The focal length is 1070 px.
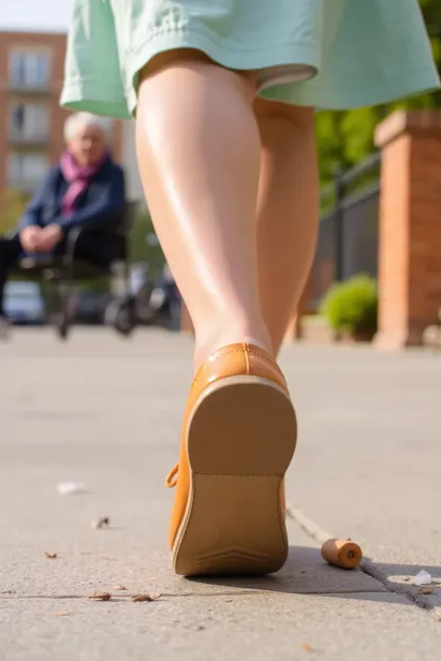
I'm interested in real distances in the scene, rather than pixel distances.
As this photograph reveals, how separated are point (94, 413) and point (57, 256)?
167 inches

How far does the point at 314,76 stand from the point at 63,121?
55.4m

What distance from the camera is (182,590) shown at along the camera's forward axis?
4.04ft

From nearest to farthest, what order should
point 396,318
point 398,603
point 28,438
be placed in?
point 398,603 → point 28,438 → point 396,318

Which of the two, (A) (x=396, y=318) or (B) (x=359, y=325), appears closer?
(A) (x=396, y=318)

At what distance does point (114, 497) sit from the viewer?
1.95m

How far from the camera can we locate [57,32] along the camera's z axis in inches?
2247

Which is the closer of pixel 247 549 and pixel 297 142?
pixel 247 549

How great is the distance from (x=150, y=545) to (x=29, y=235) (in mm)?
6253

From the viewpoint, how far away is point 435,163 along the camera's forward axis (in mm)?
9202

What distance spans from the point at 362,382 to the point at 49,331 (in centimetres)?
1358

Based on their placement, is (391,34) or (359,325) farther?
(359,325)

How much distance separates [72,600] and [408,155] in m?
8.38

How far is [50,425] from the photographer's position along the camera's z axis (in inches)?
123

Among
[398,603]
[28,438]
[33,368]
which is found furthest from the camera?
[33,368]

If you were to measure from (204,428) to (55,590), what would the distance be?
0.89ft

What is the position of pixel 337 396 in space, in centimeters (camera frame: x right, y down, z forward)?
(46, 26, 415)

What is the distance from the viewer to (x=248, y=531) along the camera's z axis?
1.22m

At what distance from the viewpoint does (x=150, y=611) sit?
1138 mm

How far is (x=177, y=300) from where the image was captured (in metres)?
18.2

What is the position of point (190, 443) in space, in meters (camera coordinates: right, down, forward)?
(-0.03, 0.12, 1.17)

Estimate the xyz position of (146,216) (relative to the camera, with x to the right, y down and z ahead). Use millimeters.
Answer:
(-3220, -4969, 46314)

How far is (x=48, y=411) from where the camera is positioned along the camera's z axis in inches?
138
